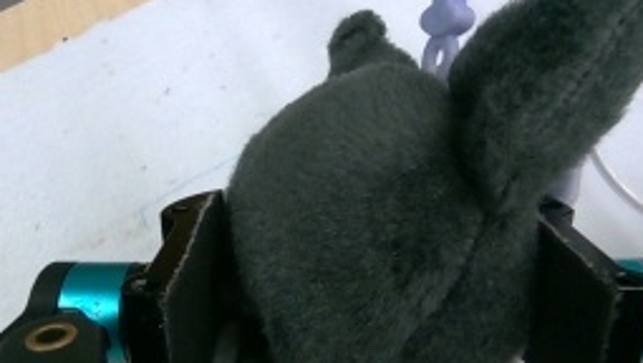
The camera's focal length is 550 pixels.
> Need depth of the surface at (16, 339) from the camera. (Unit: cm) Round it.
6 cm
> Is the surface at (629, 187) out past 30 cm from the camera? (Y/N)
N
> Which is farther away in this picture, the surface at (218, 165) or the surface at (588, 356)?
the surface at (218, 165)
> Length of the straight line joining the surface at (283, 245) and the surface at (218, 165)? (Unit: cm) Round it.
19 cm
> Work out whether the surface at (283, 245) or the surface at (240, 13) is the more distant one.
the surface at (240, 13)
> Give me the range from the camera to the surface at (344, 230). (Unit: cm) Round it.
8 cm
> how far is the surface at (344, 230) from the surface at (588, 356) in real life
(Unit: cm) Round it.
4 cm
